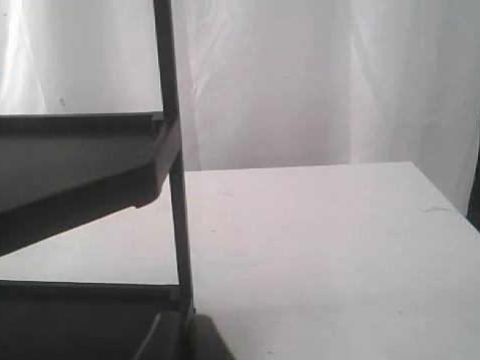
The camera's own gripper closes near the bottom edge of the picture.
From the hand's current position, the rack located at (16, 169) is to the left.
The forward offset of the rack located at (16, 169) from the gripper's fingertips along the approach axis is 16 centimetres.
